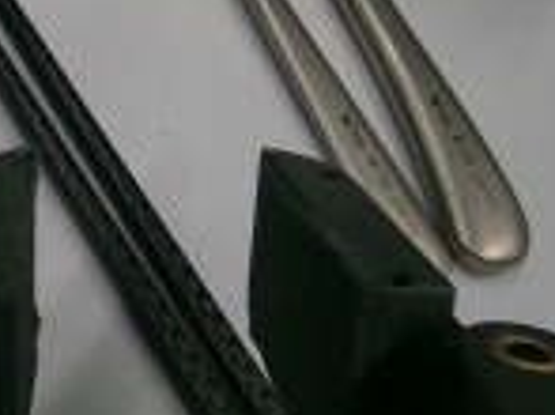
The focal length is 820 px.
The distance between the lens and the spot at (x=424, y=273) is 3 in.
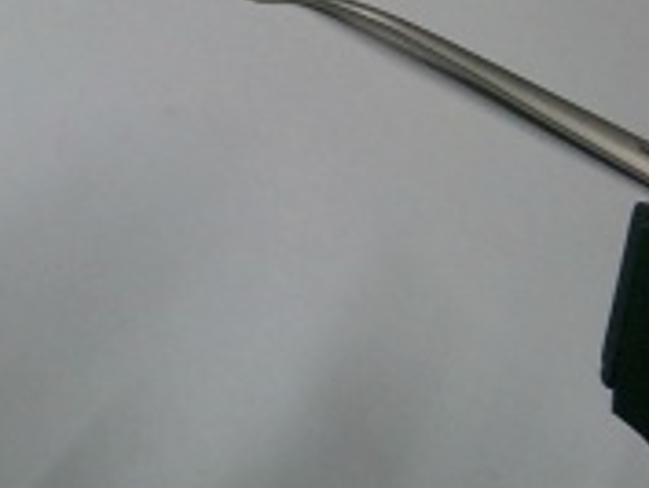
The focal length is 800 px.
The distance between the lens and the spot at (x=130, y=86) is 8 in.
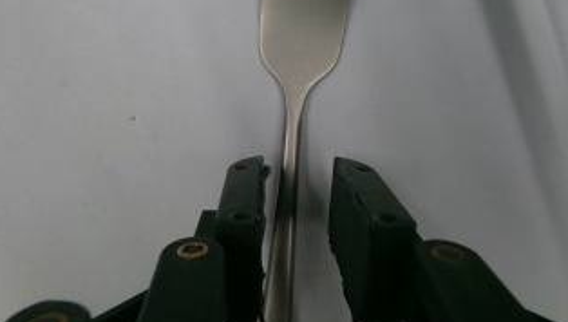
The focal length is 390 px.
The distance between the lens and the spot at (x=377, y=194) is 3 in.
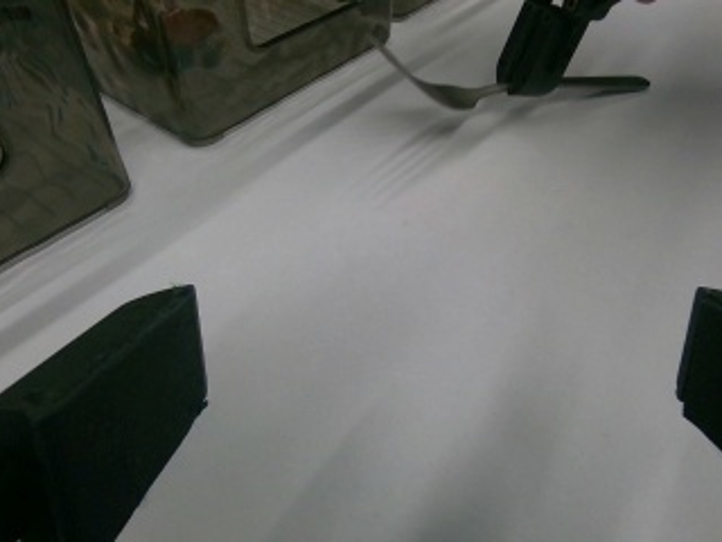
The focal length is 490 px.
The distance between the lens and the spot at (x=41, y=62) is 6 in.
